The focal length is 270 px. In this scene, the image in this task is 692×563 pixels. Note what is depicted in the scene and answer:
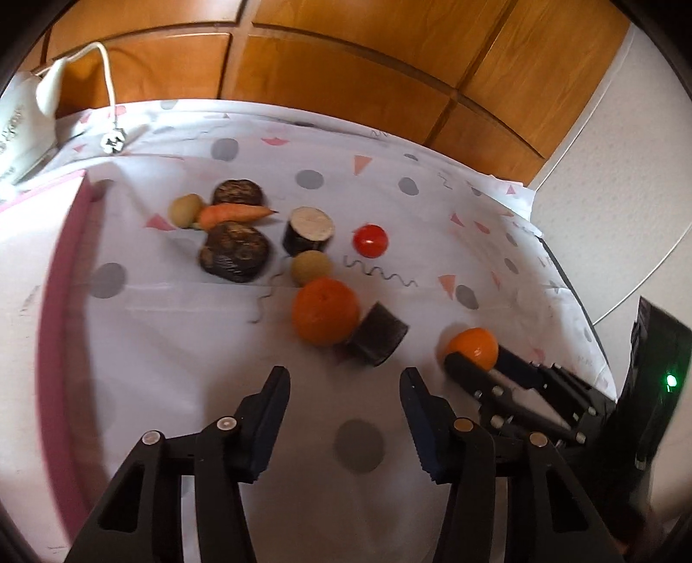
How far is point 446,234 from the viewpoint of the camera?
302 millimetres

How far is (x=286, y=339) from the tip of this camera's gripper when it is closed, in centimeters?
4.2

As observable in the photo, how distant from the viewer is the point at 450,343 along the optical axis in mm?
180

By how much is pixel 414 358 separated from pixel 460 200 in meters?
0.285

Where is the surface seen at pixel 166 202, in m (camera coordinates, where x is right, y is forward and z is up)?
(-0.147, 0.173, 0.082)

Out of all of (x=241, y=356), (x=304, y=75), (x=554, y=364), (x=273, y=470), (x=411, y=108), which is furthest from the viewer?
(x=411, y=108)

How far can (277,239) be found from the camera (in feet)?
0.654

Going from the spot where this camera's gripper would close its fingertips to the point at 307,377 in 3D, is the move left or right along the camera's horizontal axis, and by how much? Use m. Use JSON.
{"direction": "left", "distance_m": 0.020}

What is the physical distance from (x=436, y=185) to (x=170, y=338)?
1.179 feet

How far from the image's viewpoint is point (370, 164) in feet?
0.973

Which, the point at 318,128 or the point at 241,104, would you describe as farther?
the point at 318,128

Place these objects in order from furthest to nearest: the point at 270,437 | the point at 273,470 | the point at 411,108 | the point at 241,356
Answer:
1. the point at 411,108
2. the point at 241,356
3. the point at 273,470
4. the point at 270,437

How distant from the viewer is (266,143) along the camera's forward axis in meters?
0.241

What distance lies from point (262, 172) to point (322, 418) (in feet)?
0.771

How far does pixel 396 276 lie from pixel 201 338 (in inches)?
6.32

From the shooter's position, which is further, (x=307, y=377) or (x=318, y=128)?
(x=318, y=128)

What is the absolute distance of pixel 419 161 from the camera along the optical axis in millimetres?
408

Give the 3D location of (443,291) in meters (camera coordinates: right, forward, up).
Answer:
(0.094, 0.237, 0.009)

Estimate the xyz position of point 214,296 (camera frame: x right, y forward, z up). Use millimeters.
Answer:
(-79, 150, 3)

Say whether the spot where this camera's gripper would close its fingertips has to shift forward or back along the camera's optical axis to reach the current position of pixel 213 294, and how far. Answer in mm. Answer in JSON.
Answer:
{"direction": "forward", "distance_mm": 19}

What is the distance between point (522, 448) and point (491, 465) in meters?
0.020

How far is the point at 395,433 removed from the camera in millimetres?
141

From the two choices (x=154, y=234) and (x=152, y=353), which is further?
(x=154, y=234)

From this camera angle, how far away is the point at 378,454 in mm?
129

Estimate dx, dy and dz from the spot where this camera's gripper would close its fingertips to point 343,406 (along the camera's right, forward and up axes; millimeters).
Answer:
(0, 10, -24)

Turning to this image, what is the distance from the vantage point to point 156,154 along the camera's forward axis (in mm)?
188

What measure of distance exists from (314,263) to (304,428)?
0.103 meters
